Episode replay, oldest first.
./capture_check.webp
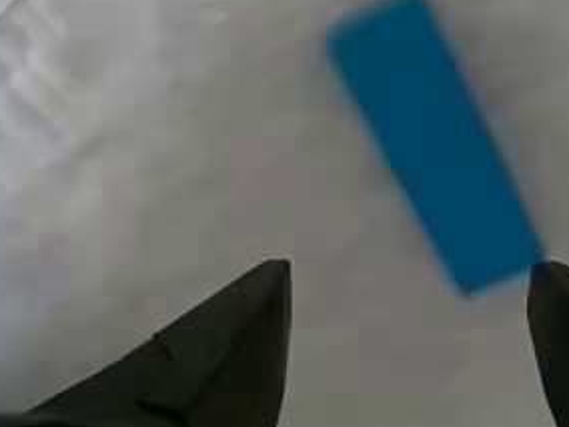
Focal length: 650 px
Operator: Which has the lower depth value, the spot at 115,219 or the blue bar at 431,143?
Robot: blue bar at 431,143
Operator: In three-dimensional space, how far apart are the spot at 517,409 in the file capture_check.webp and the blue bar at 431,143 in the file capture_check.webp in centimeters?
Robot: 9.9
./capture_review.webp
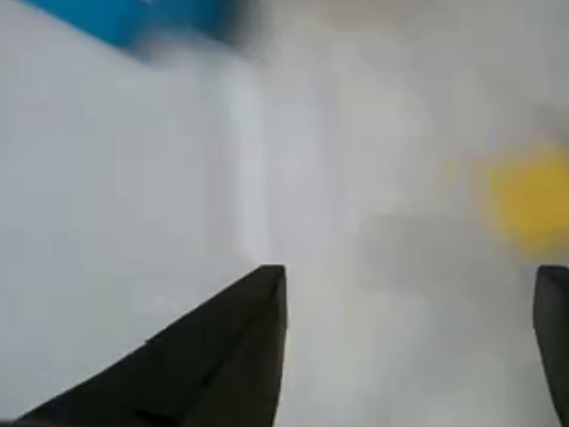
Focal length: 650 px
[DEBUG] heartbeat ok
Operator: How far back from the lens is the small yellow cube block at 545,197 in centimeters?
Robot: 20.8
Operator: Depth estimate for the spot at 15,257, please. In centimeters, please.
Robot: 30.7
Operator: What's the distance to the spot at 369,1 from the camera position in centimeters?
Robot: 25.5
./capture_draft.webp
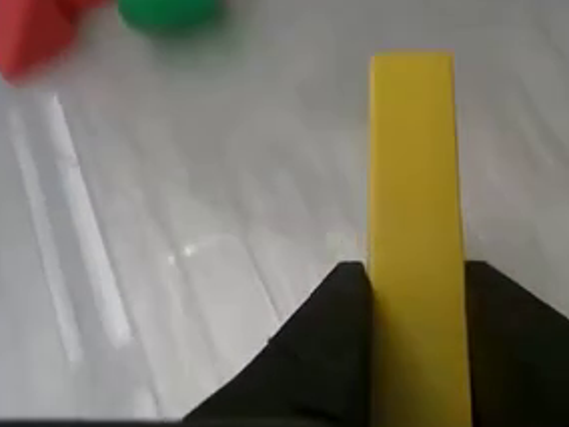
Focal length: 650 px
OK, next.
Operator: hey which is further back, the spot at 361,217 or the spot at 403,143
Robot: spot at 361,217
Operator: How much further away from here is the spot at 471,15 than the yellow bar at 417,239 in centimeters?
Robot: 9.7
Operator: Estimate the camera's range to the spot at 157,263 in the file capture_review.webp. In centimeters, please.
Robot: 28.6
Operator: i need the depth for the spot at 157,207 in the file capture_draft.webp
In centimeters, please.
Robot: 19.1
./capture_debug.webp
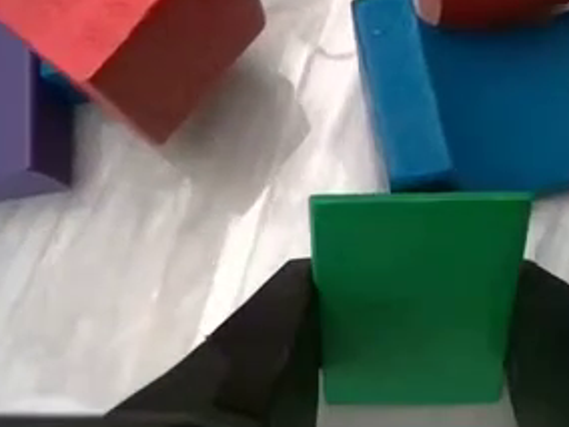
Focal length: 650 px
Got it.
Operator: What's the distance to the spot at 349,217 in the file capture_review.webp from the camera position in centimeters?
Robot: 26.0
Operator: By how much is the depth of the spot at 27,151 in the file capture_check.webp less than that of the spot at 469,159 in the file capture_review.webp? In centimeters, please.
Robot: 7.2
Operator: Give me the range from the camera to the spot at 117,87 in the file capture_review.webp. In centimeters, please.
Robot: 29.0
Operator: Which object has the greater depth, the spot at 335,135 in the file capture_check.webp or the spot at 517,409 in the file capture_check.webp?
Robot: spot at 517,409 in the file capture_check.webp
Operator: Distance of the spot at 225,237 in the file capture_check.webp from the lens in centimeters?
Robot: 18.0
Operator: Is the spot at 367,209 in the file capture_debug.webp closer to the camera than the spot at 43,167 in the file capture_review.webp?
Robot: Yes
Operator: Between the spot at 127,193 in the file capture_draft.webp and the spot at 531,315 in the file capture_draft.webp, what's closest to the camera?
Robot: spot at 531,315 in the file capture_draft.webp
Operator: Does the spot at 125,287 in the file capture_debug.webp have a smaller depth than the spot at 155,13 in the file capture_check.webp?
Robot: Yes
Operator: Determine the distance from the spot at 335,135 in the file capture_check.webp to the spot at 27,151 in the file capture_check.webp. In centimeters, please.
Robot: 8.1
